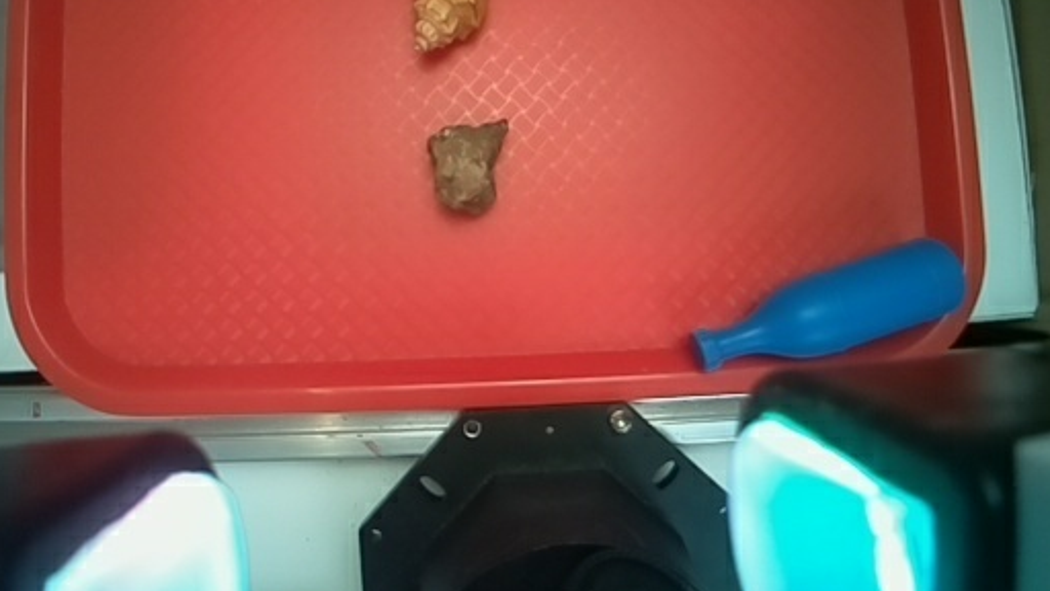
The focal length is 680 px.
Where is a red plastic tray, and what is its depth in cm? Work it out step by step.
Pixel: (243, 347)
Edges: (9, 72), (964, 72)
Size in the image = 964 - 9 = 955 px
True size ≈ 40.4 cm
Depth = focal length · true size / size in the image = 680 · 40.4 / 955 = 28.8 cm
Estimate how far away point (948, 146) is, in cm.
27.6
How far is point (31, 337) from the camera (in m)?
0.26
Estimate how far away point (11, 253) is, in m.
0.27
